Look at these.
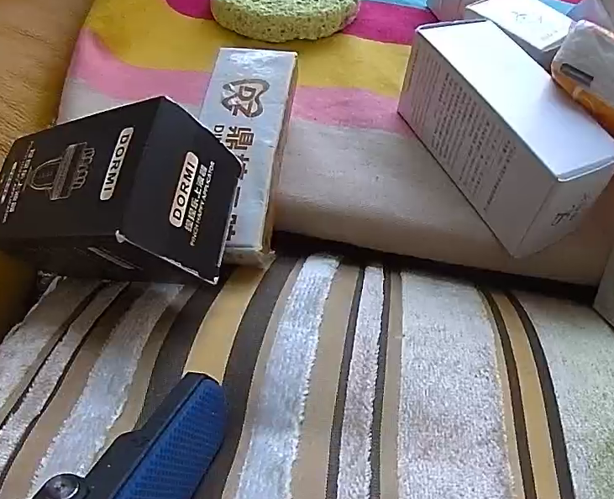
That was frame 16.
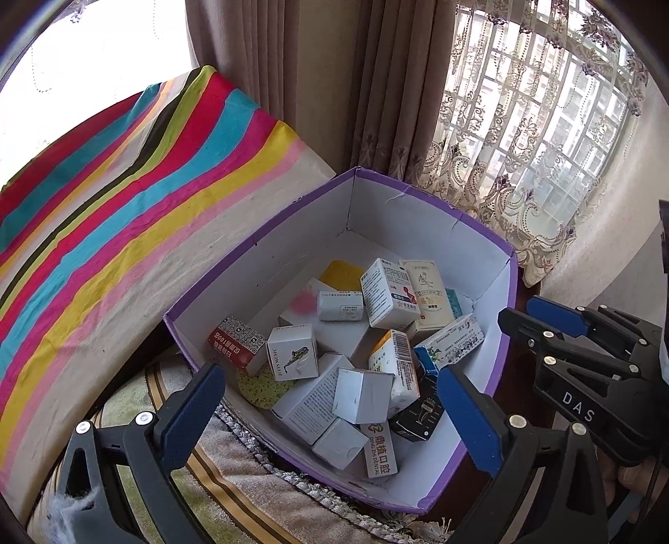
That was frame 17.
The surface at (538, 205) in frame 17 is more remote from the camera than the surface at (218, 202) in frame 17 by 42.8 centimetres.
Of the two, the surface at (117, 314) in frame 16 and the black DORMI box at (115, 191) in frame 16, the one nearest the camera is the black DORMI box at (115, 191) in frame 16.
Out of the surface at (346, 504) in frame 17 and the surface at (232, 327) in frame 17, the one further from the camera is the surface at (232, 327) in frame 17.
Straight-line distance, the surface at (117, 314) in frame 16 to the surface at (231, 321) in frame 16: 3.5 centimetres.
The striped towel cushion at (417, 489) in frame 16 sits 9.8 centimetres from the camera.
